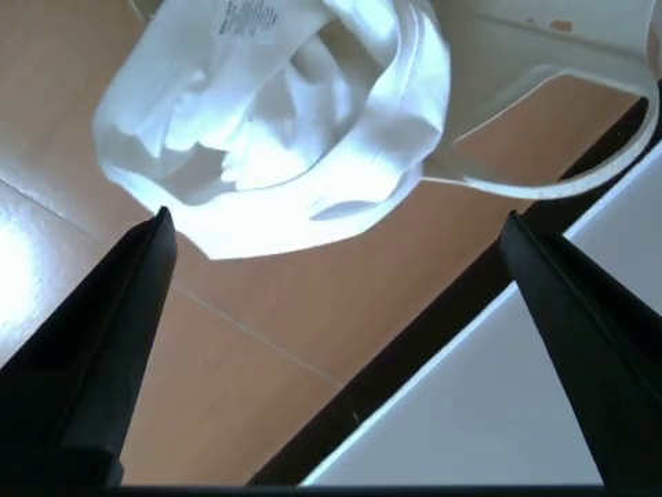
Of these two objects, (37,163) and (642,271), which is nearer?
(37,163)

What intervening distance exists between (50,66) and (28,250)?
24.0 cm

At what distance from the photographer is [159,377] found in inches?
29.08

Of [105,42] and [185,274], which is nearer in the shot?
[105,42]

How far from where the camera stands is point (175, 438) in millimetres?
810

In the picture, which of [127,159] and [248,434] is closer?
[127,159]

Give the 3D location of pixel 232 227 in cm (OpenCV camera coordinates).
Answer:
(-6.5, -1.4, 29.3)

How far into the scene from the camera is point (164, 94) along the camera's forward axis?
0.792 ft

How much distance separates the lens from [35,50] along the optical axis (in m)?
0.49

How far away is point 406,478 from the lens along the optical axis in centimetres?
75.4

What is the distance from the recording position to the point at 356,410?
2.931 feet

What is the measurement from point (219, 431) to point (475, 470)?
454 millimetres

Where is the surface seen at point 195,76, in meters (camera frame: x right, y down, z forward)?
(-0.074, -0.093, 0.241)

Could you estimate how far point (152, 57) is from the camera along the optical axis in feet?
0.75

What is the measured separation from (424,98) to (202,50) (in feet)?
0.44

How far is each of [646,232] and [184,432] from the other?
0.85 m

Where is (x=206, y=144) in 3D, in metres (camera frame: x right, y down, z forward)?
(-0.073, -0.061, 0.260)

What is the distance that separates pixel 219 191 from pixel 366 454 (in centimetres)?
71.7

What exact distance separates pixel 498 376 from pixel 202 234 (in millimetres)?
622

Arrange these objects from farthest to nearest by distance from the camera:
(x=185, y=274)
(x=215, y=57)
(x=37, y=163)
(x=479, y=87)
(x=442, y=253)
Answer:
(x=442, y=253) → (x=185, y=274) → (x=37, y=163) → (x=479, y=87) → (x=215, y=57)

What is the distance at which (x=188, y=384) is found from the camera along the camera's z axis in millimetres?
766

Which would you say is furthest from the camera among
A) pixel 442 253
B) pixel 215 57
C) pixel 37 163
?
pixel 442 253

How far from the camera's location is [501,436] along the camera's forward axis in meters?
0.69
